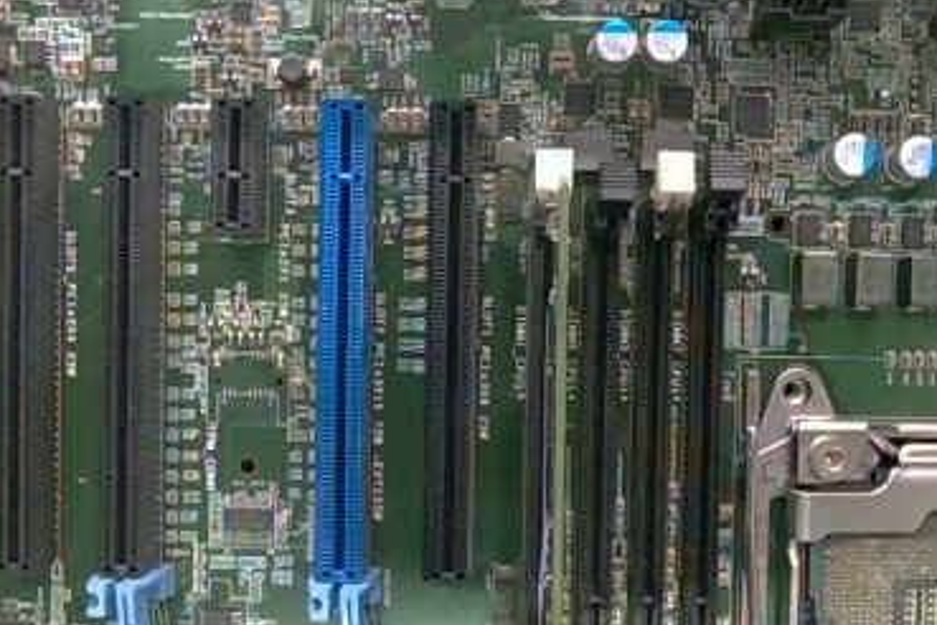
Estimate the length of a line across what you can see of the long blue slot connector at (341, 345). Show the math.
Real size ≈ 9.1 cm
Edges: (341, 100), (341, 588)
Size in pixels = 588 - 100 = 488 px
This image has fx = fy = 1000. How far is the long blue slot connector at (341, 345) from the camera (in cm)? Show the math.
Distance = focal length · real size / size in pixels = 1000 · 9.1 / 488 = 18.6 cm
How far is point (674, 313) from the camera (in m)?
0.195
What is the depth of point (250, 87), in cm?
19.5
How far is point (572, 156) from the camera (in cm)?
17.8
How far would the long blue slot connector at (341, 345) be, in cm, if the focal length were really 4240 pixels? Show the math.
Distance = focal length · real size / size in pixels = 4240 · 9.1 / 488 = 79.1 cm
